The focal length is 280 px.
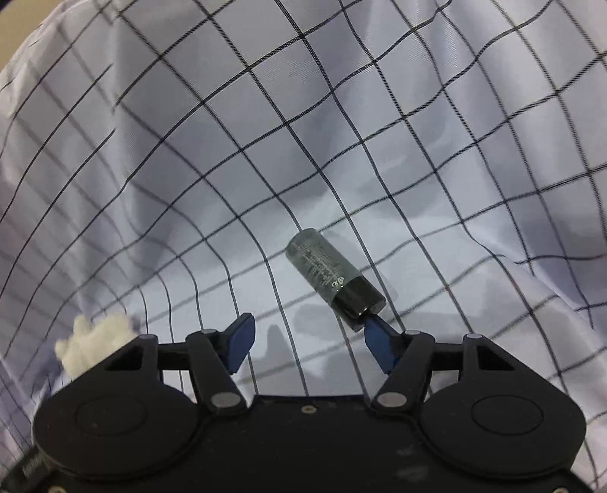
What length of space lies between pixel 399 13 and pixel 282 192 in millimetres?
145

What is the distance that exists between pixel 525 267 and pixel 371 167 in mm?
117

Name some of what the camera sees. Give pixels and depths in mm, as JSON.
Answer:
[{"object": "grey tube", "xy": [330, 273], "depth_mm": 146}]

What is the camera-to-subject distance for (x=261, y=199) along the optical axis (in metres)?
0.199

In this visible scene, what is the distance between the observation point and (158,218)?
0.196 meters

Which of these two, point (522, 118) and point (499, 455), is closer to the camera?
point (499, 455)

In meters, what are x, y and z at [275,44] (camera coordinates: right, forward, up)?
(-0.020, 0.128, 0.115)

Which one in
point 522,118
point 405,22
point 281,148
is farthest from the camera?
point 281,148

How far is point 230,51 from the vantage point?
0.127 meters

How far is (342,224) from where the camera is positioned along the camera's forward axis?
0.660ft

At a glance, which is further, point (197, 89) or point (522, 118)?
point (197, 89)

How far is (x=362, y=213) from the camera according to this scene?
19.8 cm

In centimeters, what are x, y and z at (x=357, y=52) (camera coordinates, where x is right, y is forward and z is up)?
(2.7, 13.8, 11.8)

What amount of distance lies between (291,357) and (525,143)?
17.2 cm

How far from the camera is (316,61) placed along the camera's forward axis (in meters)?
0.139

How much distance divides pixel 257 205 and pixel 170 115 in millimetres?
89

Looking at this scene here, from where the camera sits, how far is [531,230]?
0.117 metres

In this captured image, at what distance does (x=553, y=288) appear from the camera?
0.108 metres
